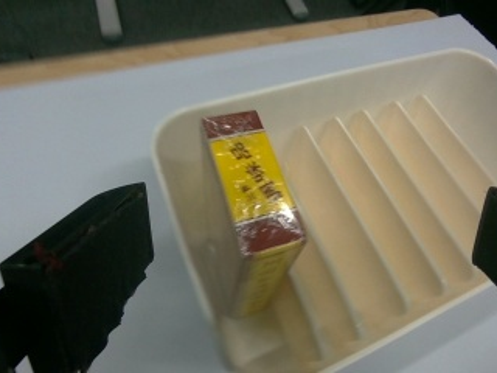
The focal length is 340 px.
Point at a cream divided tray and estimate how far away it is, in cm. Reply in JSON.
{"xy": [406, 132], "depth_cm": 23.7}
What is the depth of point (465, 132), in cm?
26.4
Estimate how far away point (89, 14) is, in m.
1.27
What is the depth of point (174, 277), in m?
0.22
